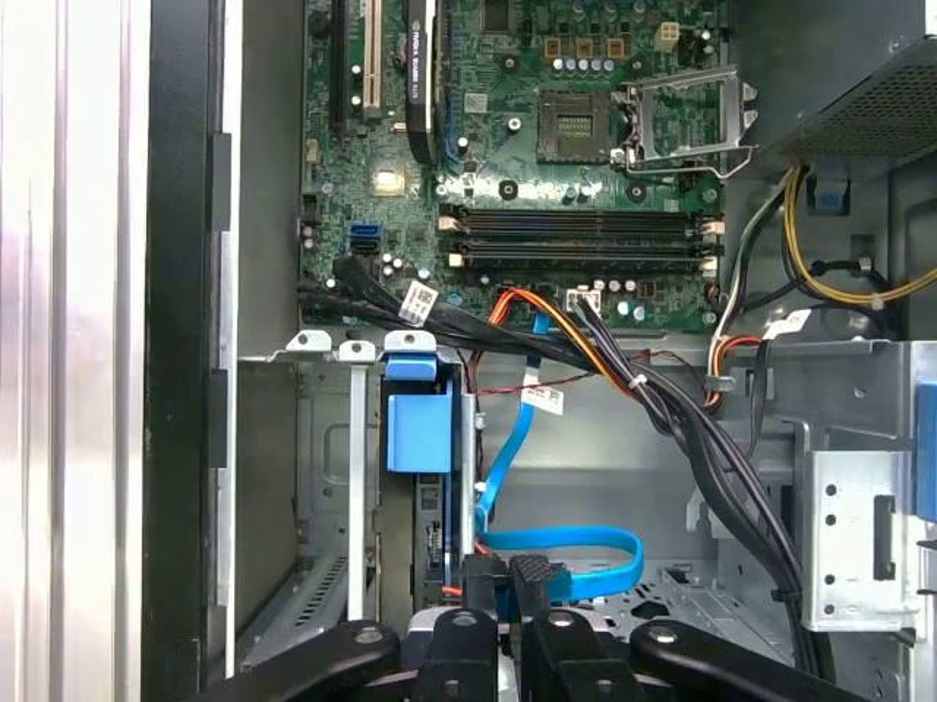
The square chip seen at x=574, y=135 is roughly 4.0 centimeters across.
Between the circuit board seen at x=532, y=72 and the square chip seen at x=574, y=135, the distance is 4.5 centimeters.
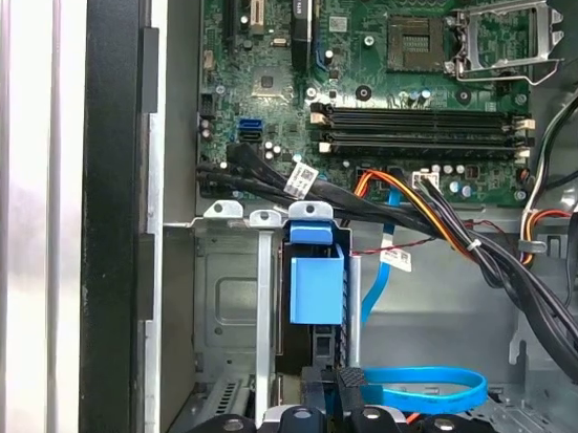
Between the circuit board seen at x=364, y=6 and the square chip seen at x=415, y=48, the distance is 4.9 centimeters.
